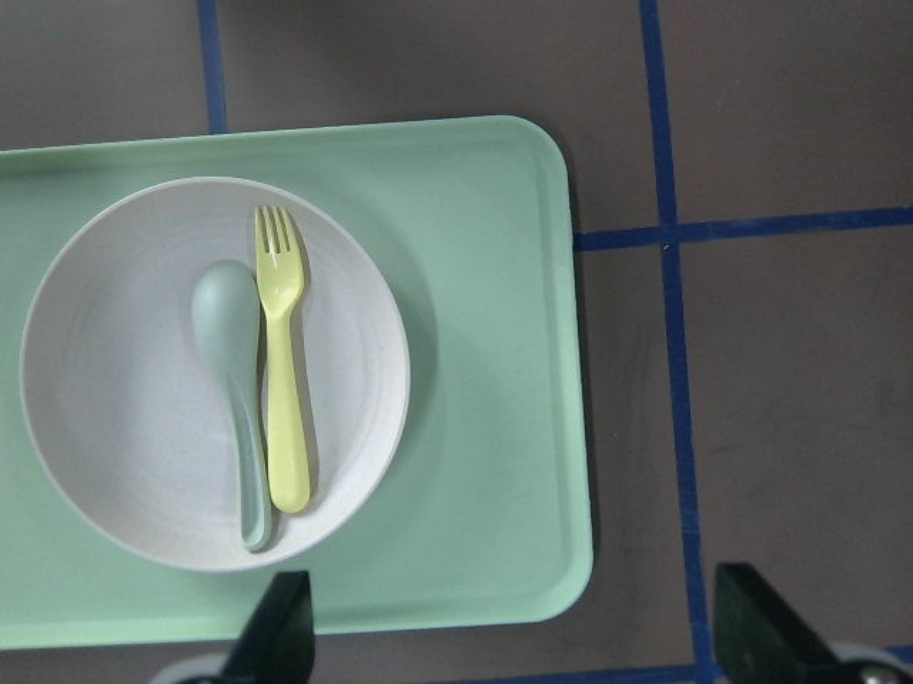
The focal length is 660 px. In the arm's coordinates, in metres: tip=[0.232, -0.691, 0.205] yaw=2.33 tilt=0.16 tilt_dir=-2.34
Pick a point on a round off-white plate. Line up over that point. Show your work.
Round off-white plate: at (129, 419)
Where the gripper would land: (488, 472)
Offset right in the image ≈ -0.192 m
Offset up in the image ≈ 0.033 m
Image right, in the arm's axes = (cos(yaw), sin(yaw)) = (cos(2.33), sin(2.33)) = (-0.688, 0.725)
Image up, in the arm's axes = (-sin(yaw), cos(yaw)) = (-0.725, -0.688)
Move = offset right · image right + offset up · image up = -0.192 · (-0.688, 0.725) + 0.033 · (-0.725, -0.688) = (0.108, -0.162) m
Goal = tip + move = (0.232, -0.691) + (0.108, -0.162) = (0.340, -0.853) m
Distance to move = √(0.108² + (-0.162)²) = 0.195 m
Lined up before the move (within 0.02 m)? 0.195 ≥ 0.02, so no
